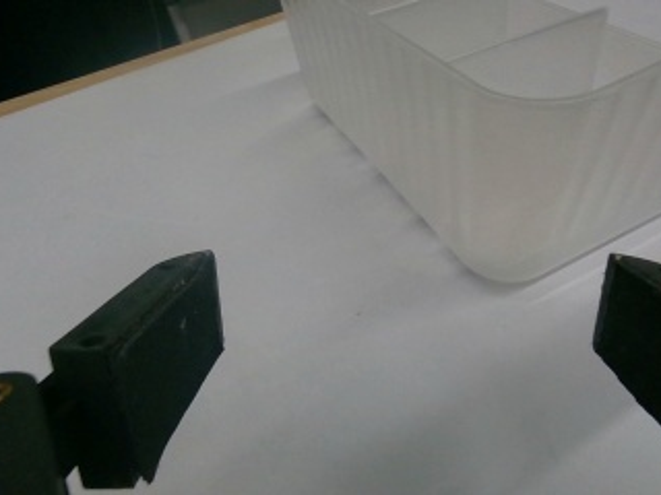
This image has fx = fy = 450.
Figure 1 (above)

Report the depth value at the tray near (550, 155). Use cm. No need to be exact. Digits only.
13
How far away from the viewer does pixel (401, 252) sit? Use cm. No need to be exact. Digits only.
22
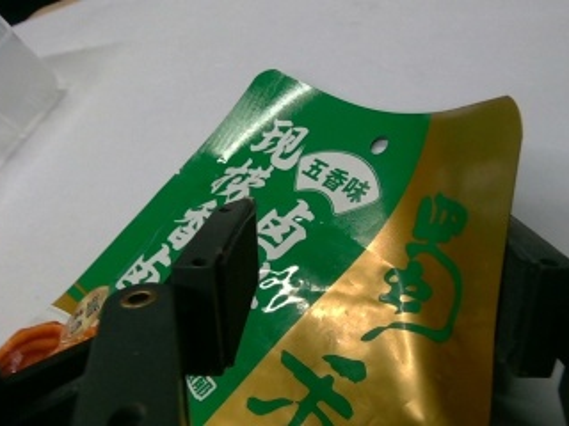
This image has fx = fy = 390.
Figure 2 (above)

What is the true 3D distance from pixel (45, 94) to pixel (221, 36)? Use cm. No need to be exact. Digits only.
16
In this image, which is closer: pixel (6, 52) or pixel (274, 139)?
pixel (274, 139)
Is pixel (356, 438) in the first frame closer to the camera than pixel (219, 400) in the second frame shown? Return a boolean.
false
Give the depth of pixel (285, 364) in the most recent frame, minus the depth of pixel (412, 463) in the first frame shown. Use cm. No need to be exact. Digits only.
-6
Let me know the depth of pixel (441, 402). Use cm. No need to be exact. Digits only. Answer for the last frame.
7
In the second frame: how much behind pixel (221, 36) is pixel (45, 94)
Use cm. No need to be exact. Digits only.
6
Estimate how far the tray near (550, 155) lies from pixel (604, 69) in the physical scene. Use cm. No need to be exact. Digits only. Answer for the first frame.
15
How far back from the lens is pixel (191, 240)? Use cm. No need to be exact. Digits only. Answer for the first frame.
25
